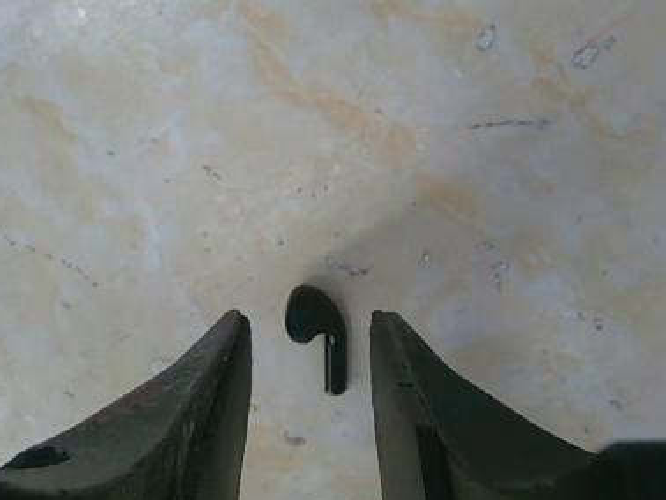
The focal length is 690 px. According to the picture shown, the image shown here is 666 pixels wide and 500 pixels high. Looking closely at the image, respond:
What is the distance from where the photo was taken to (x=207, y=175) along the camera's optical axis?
7.49 inches

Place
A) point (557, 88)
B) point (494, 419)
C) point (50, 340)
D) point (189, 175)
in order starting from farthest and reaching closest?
point (50, 340) → point (189, 175) → point (557, 88) → point (494, 419)

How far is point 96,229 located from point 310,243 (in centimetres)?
6.4

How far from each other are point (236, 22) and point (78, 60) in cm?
4.8

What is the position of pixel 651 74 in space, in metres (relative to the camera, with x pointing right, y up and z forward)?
(0.076, 0.042, 0.163)

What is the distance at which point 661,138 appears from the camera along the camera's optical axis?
165 mm

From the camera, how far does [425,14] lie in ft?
0.56

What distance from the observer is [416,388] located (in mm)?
98

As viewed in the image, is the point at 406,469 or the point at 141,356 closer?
the point at 406,469

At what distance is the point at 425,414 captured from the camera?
89mm

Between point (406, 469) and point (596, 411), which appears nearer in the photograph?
point (406, 469)

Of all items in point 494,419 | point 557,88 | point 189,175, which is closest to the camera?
point 494,419

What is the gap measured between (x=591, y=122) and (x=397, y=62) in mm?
50

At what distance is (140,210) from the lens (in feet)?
0.65

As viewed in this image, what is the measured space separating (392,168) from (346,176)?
0.01 metres

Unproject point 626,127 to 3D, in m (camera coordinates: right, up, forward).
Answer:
(0.071, 0.030, 0.166)

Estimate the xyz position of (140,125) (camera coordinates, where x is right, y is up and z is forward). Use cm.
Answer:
(-5.4, 3.5, 19.1)

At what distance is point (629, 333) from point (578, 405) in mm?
23

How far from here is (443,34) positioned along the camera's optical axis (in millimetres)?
170

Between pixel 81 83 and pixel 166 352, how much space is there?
81mm

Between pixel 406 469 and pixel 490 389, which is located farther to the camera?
pixel 490 389

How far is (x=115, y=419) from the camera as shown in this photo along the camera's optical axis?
8.7cm

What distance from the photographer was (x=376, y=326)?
14.4cm
